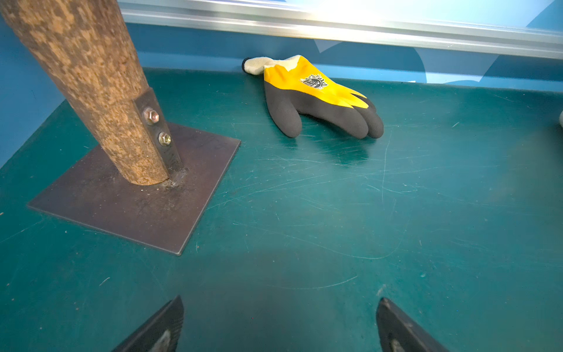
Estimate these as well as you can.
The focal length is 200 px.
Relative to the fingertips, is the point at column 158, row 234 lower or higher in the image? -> higher
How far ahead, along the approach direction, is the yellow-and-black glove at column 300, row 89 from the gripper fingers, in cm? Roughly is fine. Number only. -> 22
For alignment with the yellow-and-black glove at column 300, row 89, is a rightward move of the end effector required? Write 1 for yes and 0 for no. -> 1
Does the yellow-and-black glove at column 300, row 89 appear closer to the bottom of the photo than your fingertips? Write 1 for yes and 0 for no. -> 0
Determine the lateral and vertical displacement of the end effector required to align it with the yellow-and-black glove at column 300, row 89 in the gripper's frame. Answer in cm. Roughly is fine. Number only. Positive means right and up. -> (3, 8)
